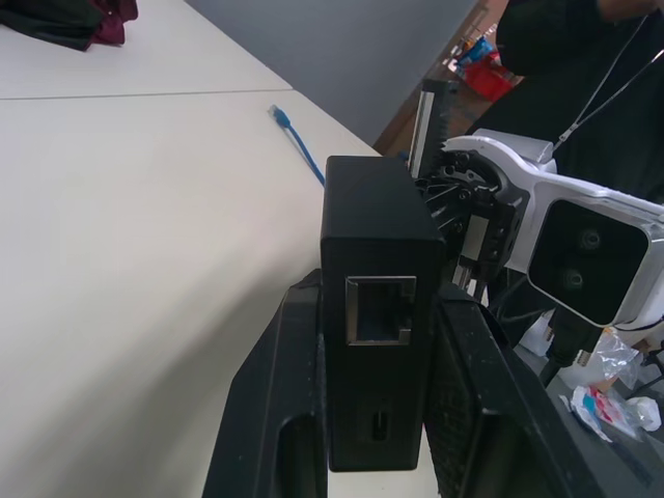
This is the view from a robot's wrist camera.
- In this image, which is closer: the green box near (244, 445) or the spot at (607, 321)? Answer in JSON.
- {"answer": null}
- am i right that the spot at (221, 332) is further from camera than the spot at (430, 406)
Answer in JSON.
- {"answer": true}
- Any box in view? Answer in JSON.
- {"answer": true}
